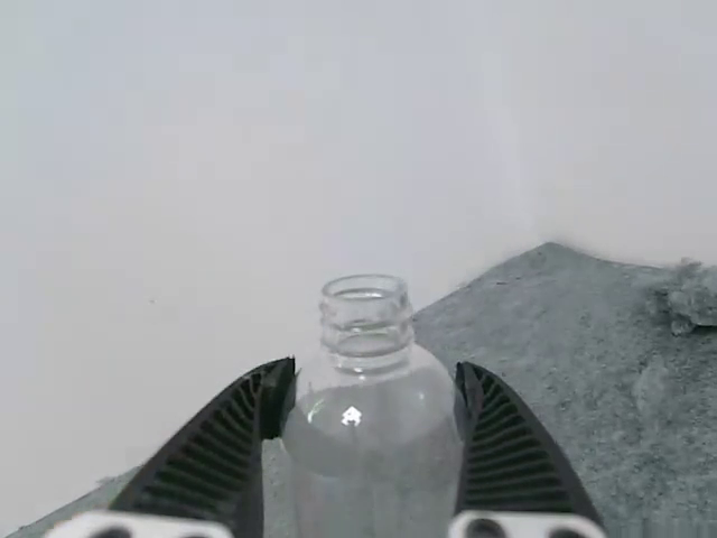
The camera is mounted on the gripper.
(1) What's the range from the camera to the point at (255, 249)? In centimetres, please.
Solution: Around 48.9 centimetres.
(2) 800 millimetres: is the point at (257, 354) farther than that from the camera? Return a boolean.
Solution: false
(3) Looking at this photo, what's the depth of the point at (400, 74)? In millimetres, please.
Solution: It's roughly 532 millimetres from the lens.
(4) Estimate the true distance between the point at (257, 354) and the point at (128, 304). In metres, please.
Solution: Close to 0.128 metres.
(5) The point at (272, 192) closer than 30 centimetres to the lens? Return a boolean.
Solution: false
